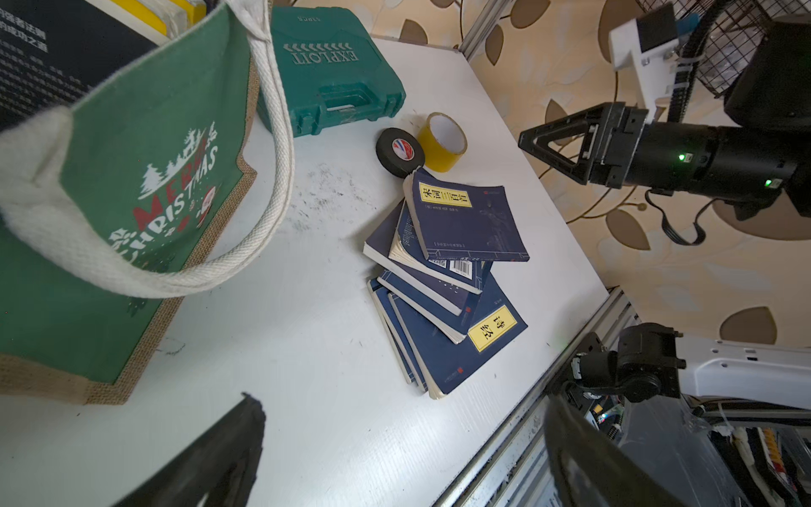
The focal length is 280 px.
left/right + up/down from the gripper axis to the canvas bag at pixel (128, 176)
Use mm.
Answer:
Left by 132 millimeters; up by 57 millimeters
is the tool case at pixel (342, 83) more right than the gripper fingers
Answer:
Nope
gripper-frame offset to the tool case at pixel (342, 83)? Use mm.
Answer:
Left by 93 millimeters; up by 109 millimeters; forward by 426 millimeters
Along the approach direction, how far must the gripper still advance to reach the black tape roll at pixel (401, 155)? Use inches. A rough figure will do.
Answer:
17 inches
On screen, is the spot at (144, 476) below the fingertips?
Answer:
Yep
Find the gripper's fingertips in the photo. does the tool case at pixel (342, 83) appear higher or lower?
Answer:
Higher
